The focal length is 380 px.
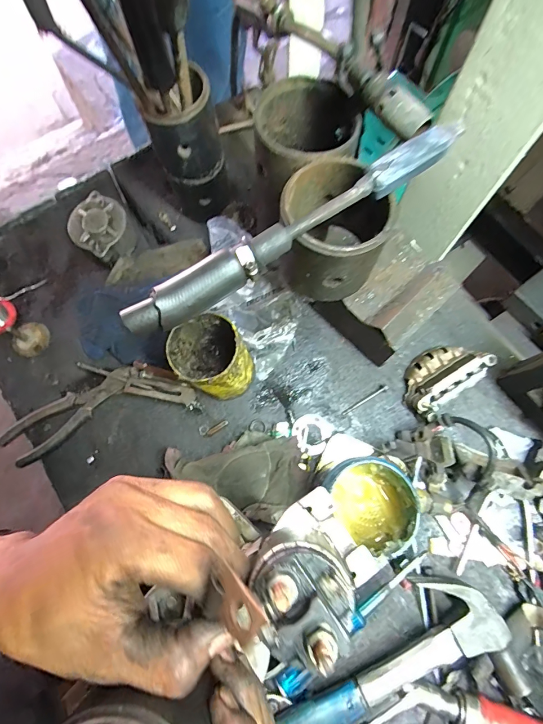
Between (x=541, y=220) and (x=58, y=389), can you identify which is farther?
(x=541, y=220)

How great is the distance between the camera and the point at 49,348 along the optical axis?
513 mm

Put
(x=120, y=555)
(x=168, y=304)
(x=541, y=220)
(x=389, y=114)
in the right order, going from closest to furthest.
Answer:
(x=120, y=555) < (x=168, y=304) < (x=389, y=114) < (x=541, y=220)

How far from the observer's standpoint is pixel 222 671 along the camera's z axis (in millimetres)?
196

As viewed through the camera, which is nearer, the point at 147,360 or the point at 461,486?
the point at 461,486

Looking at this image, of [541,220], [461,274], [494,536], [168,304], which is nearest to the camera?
[168,304]

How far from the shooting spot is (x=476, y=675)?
374 mm

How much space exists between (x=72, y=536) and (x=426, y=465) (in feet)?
1.173

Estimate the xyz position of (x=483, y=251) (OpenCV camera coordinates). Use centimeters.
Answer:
(55.7, -29.1, 99.7)

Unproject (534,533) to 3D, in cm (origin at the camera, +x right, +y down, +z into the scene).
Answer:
(29.1, 19.0, 42.0)

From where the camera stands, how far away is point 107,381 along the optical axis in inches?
19.04

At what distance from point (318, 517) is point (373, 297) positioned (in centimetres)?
26.2

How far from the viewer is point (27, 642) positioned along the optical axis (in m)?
0.170

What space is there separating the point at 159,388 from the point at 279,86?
0.336 metres

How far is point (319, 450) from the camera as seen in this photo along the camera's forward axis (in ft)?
1.479

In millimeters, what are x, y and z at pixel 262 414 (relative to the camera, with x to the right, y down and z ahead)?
(-12, 66, 473)

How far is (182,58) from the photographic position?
15.18 inches

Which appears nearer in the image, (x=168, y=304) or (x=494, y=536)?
(x=168, y=304)

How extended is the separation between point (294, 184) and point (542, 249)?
2.736 ft

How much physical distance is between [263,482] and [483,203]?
0.506 meters

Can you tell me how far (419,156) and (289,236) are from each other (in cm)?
11.1

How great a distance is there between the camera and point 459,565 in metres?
0.411

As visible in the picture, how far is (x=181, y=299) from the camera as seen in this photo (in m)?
0.255
